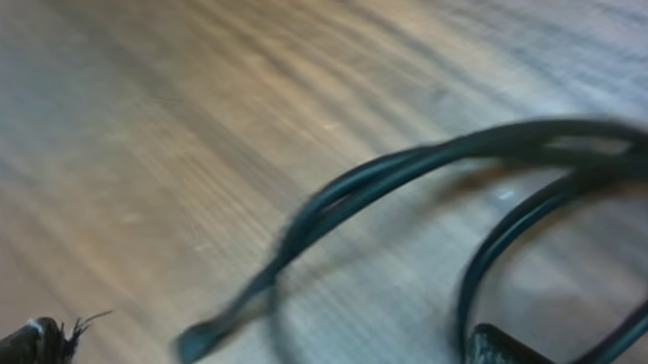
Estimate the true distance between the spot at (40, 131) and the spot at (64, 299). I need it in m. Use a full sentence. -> The vector from the spot at (40, 131) to the spot at (64, 299) has a length of 0.089 m.
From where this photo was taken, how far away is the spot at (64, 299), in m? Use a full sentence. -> By my estimate, the spot at (64, 299) is 0.229 m from the camera.
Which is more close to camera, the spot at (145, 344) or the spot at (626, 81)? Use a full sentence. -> Measured from the camera, the closer of the spot at (145, 344) and the spot at (626, 81) is the spot at (626, 81).
